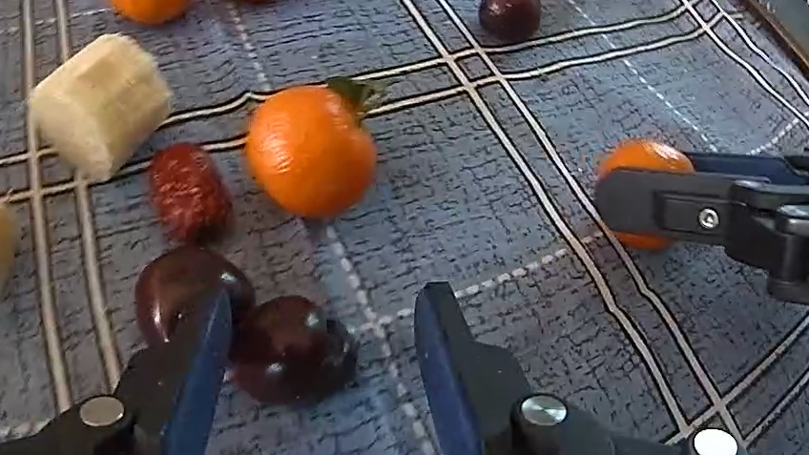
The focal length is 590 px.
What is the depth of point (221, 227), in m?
0.160
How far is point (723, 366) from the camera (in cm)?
14.0
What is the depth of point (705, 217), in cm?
12.9
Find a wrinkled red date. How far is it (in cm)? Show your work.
Pixel: (189, 196)
Edges: (155, 208), (223, 181)
Span in pixels = √((223 − 155)² + (208 − 181)²) = 73 px
Real span ≈ 2.1 cm
Depth = focal length × real span / span in pixels = 590 × 2.1 / 73 = 17.0 cm
